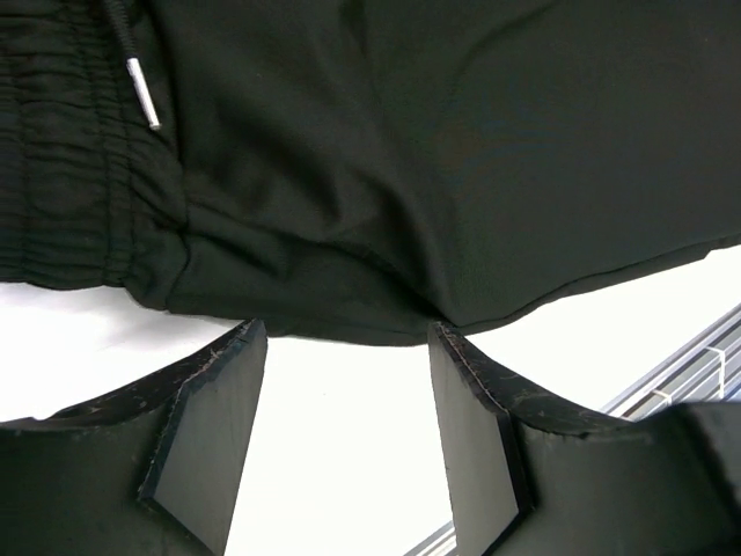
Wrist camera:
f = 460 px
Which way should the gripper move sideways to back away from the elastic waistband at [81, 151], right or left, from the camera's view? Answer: Right.
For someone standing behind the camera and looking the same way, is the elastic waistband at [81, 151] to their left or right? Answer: Left.
